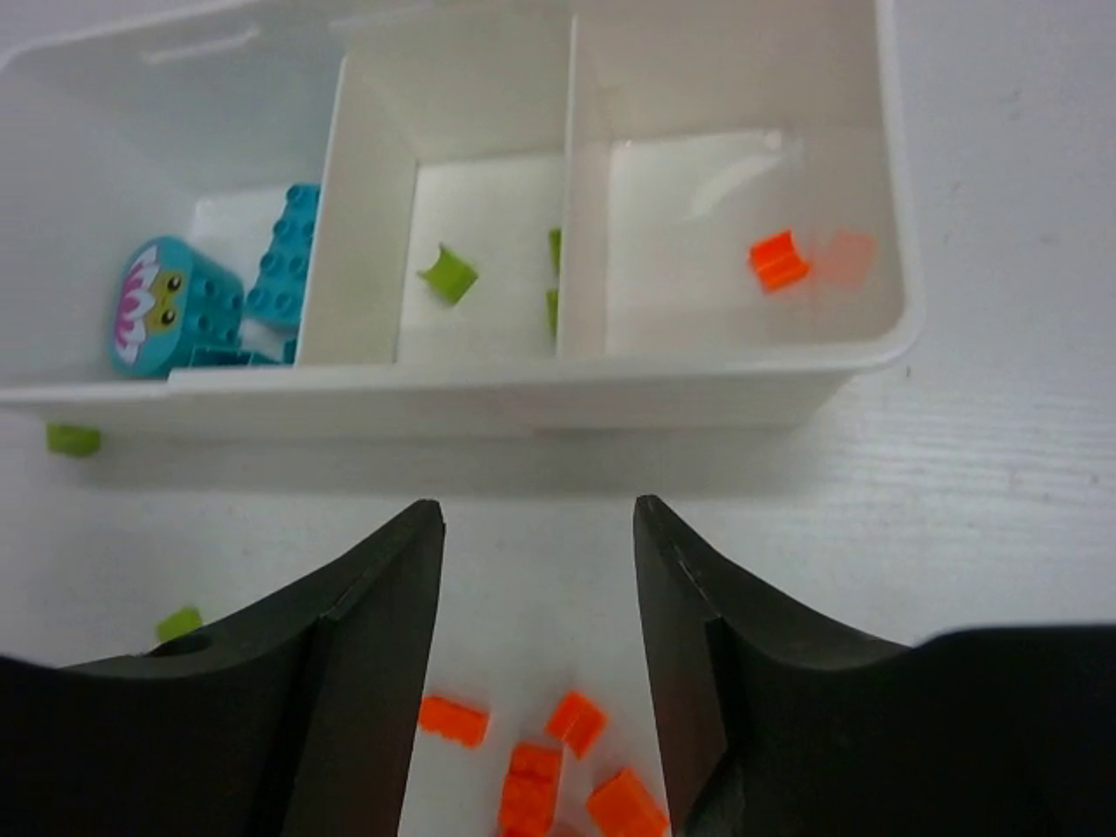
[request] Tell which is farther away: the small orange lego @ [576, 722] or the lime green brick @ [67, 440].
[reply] The lime green brick
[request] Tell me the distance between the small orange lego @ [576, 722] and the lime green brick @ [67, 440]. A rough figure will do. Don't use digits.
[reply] Twenty-six centimetres
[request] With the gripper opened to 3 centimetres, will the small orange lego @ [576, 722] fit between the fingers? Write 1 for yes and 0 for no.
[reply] 1
